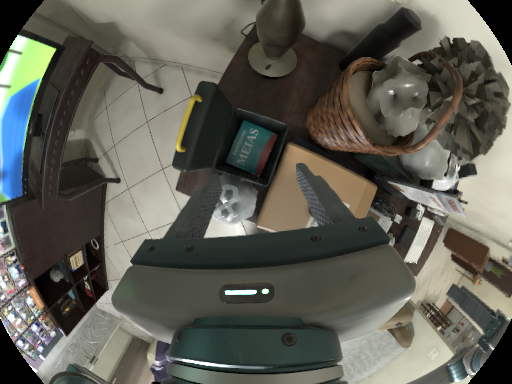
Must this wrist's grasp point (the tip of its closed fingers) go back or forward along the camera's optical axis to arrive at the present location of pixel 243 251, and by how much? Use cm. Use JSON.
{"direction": "back", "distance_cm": 13.7}

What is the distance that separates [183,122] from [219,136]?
0.131 metres

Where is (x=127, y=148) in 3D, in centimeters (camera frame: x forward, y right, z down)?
(121.0, -115.2, -39.0)

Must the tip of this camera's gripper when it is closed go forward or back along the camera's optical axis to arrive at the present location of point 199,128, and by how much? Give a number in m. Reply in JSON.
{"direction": "forward", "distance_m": 0.028}

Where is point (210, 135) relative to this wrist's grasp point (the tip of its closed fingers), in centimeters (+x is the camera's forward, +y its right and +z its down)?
(7.7, -8.2, -8.1)

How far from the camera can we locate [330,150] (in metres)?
0.490

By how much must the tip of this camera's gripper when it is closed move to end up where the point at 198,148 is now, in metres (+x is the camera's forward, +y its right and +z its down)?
(0.048, -0.093, -0.051)

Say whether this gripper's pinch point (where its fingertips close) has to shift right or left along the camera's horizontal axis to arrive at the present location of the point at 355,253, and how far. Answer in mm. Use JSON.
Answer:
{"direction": "right", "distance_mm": 37}

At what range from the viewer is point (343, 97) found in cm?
21.8

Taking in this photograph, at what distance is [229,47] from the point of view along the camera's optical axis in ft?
2.190

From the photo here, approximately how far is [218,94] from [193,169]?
0.129 m

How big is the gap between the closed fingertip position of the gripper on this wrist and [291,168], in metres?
0.248

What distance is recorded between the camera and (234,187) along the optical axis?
1.359 feet

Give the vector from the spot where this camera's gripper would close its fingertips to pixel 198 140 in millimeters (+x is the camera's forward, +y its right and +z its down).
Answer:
(36, -90, -60)

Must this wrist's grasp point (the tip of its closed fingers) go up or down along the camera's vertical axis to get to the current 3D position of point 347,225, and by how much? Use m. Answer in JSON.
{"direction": "down", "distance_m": 0.034}

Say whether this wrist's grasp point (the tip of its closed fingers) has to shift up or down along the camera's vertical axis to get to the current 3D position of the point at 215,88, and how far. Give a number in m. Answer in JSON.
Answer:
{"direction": "up", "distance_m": 0.139}

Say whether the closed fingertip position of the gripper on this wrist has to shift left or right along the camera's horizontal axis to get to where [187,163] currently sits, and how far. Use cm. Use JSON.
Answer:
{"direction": "left", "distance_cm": 10.6}

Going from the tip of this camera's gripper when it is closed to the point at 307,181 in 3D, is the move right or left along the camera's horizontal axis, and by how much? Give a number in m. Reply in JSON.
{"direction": "right", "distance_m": 0.044}

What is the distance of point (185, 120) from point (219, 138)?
13.5 centimetres

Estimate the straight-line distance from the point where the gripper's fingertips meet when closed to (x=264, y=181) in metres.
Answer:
0.229
